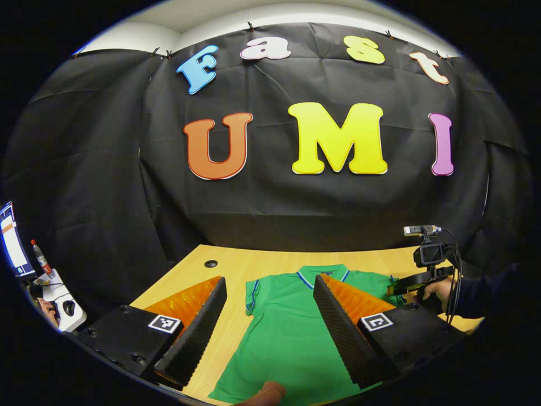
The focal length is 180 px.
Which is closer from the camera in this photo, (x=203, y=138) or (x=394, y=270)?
(x=394, y=270)

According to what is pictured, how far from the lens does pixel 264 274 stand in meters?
0.563

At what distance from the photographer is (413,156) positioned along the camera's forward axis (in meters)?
0.495

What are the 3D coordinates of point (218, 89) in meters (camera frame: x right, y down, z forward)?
(-0.228, -0.559, 0.615)

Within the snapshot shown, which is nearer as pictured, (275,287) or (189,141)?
(275,287)

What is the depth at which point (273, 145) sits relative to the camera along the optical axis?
62.1cm

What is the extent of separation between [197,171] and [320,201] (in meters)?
0.509

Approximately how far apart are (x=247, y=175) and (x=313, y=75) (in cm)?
53.7

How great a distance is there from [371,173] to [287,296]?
21.12 inches

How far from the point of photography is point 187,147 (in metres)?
0.689

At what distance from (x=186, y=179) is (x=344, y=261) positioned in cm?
73.9

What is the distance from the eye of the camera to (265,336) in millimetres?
305

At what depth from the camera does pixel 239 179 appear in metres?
0.670

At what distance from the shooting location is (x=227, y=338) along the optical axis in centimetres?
29.8

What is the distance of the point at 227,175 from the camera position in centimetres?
67.5

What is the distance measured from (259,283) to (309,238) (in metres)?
0.273

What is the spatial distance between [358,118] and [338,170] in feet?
0.795

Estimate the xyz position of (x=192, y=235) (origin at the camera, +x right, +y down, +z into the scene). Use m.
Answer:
(-0.370, 0.175, 0.782)

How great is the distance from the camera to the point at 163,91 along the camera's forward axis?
2.009 ft

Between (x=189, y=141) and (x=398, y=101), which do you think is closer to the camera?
(x=398, y=101)

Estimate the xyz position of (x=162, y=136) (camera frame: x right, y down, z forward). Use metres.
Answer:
(-0.493, -0.347, 0.659)
